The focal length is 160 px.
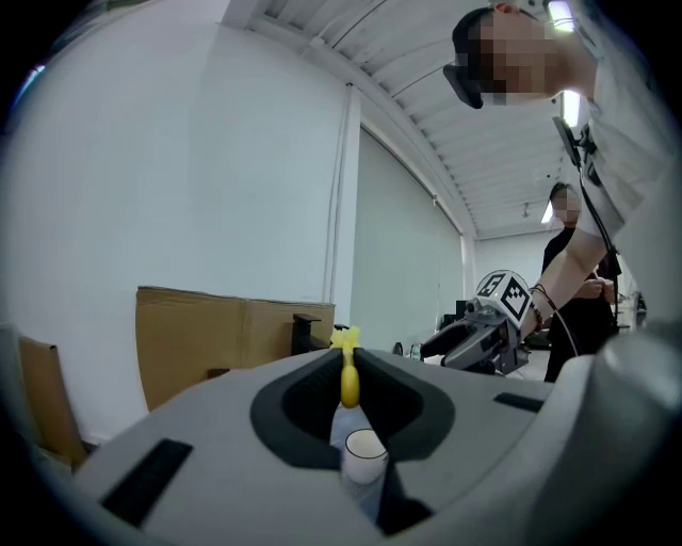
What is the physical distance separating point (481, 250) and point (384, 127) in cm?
415.9

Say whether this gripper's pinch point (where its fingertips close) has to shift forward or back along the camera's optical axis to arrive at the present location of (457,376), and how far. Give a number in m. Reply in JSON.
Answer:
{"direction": "back", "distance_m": 0.054}

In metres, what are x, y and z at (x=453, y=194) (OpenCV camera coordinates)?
(1.845, -1.316, 2.277)

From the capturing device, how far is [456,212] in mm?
2652

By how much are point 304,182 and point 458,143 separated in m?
2.269

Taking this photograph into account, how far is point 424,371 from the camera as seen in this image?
67 millimetres

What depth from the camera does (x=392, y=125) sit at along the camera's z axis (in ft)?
4.061

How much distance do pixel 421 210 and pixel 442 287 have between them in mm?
1137

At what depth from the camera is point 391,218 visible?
4.415 ft

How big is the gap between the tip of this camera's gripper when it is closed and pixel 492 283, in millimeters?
294

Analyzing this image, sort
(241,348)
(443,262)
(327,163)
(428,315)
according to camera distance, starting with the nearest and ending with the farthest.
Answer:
(241,348) < (327,163) < (428,315) < (443,262)

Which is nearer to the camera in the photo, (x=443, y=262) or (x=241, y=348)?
(x=241, y=348)

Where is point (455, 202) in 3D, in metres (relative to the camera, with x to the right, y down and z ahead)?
(1.962, -1.240, 2.393)

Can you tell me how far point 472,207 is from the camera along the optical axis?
2744 millimetres

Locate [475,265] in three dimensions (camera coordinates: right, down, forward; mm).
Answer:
(3377, -177, 3479)

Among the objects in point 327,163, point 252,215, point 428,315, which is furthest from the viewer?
point 428,315

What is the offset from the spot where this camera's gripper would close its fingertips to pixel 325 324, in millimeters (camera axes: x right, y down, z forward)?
(-78, 139, 455)

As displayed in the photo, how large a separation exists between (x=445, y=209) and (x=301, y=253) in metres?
2.931

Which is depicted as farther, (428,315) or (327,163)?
(428,315)

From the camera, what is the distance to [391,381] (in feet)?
0.220

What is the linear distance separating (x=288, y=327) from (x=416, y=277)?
55.94 inches

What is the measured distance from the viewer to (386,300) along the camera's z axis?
3.969 ft

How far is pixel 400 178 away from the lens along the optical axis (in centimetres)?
155.3

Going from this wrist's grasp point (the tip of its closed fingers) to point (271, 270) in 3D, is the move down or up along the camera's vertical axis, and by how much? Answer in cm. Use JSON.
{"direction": "up", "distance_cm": 5.8}

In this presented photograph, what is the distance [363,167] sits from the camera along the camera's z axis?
116.6 cm

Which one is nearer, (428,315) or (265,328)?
(265,328)

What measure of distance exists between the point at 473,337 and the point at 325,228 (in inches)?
24.03
